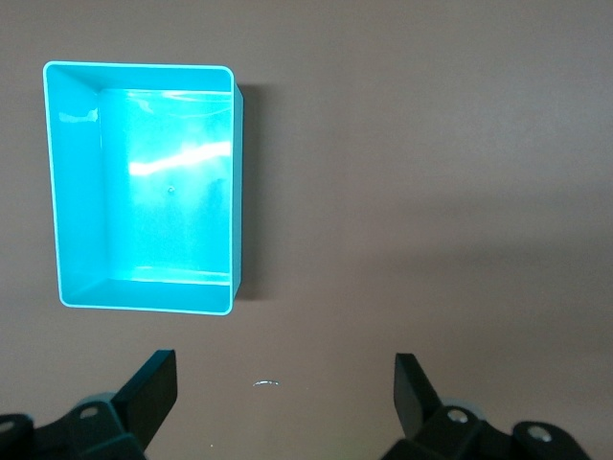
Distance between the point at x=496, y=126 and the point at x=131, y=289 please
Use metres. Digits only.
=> 0.607
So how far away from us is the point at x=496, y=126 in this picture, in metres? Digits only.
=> 0.552
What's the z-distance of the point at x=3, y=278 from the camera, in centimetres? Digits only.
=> 61.2
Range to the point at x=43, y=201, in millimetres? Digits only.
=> 589
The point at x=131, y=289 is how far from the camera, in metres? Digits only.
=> 0.569
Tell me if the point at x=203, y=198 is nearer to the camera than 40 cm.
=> no
